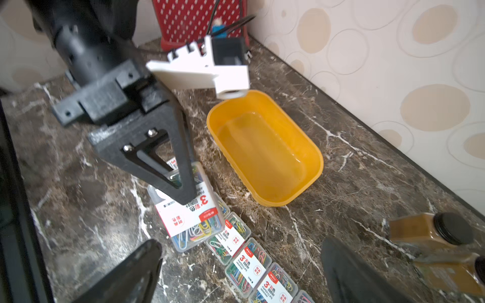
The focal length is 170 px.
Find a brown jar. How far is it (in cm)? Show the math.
Position in the image: (432, 231)
Edge pixels: (430, 213), (431, 249)
Span in the image = √((431 − 430)² + (249 − 213)²) = 36 px
Physical span ≈ 5.7 cm
Distance = focal length × physical span ÷ span in the image = 170 × 5.7 ÷ 36 = 26.9 cm
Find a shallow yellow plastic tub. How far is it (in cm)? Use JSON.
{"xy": [273, 156], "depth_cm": 40.0}
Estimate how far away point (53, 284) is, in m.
0.28
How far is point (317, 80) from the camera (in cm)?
54.4
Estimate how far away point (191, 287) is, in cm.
28.6
